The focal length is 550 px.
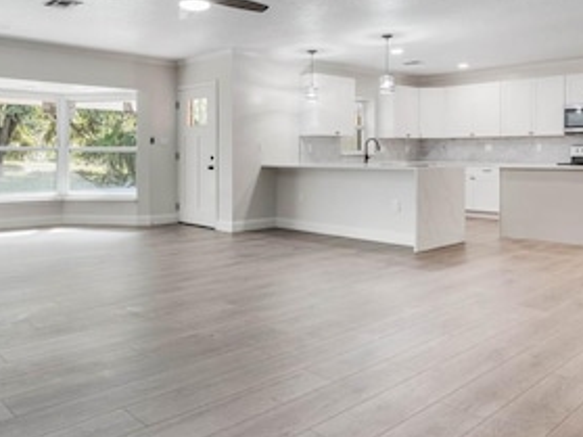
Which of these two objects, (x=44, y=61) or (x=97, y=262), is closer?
(x=97, y=262)

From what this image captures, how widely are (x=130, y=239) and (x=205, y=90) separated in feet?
7.80

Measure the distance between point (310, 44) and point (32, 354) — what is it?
5.33 metres

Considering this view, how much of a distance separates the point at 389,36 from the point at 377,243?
246 centimetres

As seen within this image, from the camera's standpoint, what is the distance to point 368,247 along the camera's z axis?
6.24 m

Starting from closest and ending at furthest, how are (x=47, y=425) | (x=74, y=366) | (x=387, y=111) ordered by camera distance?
(x=47, y=425) → (x=74, y=366) → (x=387, y=111)

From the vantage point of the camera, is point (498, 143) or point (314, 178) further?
point (498, 143)

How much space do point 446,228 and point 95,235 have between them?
13.8ft

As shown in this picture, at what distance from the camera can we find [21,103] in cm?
727

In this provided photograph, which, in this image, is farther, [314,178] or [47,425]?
[314,178]

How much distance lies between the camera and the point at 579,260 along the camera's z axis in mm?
5723

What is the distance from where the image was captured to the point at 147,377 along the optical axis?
258cm

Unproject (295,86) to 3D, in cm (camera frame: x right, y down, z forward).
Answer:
(2, -197, 805)

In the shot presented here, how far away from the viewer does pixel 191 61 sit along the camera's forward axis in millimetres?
7734

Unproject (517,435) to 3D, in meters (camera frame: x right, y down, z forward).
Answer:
(0.81, 0.78, 2.24)

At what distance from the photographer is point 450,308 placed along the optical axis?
3882 mm

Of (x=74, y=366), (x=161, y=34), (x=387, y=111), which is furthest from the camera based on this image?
(x=387, y=111)

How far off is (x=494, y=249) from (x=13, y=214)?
6061 mm

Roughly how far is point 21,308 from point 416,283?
294 centimetres

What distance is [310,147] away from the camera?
8560 mm

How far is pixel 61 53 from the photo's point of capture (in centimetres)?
671

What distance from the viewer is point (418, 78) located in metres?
10.3

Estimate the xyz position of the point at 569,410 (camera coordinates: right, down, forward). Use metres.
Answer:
(1.09, 0.75, 2.47)
